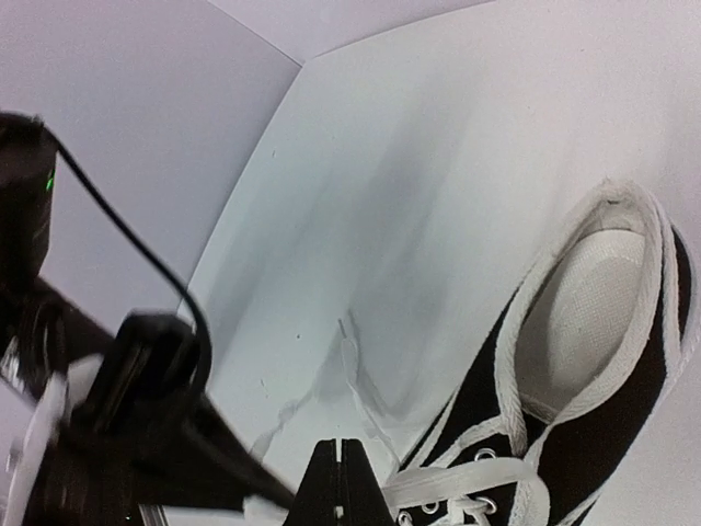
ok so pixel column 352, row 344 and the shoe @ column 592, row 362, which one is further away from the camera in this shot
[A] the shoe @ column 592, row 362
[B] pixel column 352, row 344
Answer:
B
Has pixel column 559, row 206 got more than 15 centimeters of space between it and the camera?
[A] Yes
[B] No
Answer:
A
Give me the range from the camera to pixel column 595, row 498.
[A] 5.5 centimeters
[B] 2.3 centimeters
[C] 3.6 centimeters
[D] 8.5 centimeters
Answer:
D
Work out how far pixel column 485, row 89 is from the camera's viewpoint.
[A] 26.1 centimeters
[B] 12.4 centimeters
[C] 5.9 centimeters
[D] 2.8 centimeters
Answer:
A
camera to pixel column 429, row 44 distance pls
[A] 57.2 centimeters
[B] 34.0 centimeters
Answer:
B
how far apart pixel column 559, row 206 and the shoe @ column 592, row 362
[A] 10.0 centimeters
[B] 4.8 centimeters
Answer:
A
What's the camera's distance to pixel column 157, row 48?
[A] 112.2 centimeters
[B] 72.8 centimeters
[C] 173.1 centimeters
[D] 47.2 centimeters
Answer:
D
